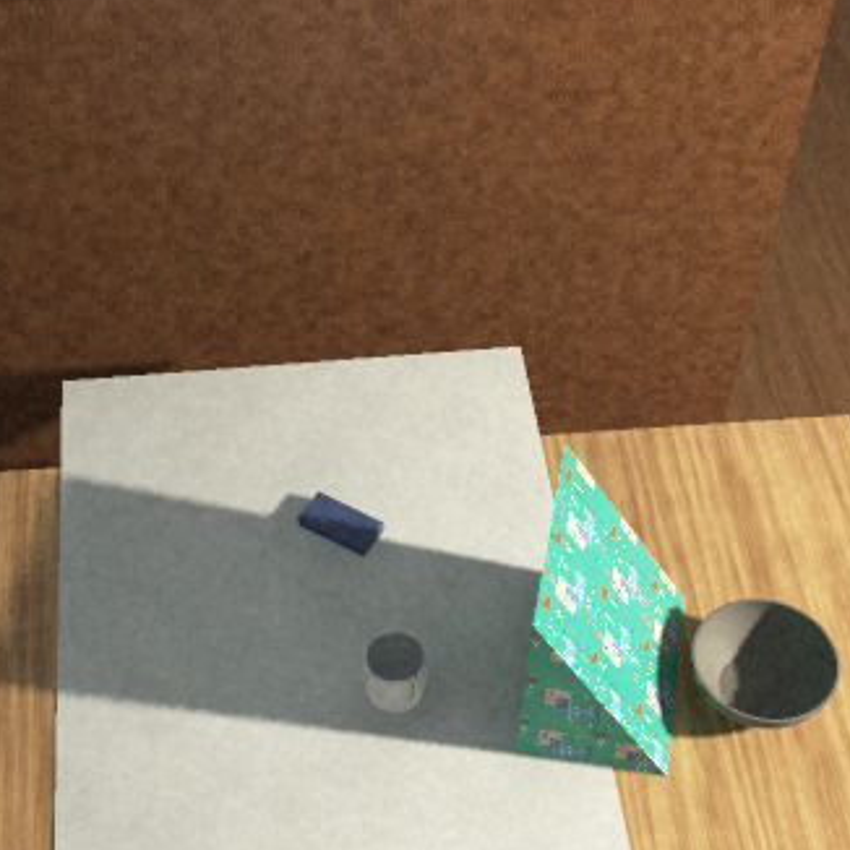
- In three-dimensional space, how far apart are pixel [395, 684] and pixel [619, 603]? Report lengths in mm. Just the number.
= 167
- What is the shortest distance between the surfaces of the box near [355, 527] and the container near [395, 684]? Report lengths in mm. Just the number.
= 100
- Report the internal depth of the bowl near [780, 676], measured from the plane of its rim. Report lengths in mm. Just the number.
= 38
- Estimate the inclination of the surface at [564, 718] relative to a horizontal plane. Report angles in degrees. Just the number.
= 90
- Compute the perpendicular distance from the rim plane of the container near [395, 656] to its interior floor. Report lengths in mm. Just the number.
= 36
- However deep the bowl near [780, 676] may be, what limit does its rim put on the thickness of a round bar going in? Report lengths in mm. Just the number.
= 101
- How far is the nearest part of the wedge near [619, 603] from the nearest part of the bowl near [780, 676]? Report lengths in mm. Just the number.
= 20
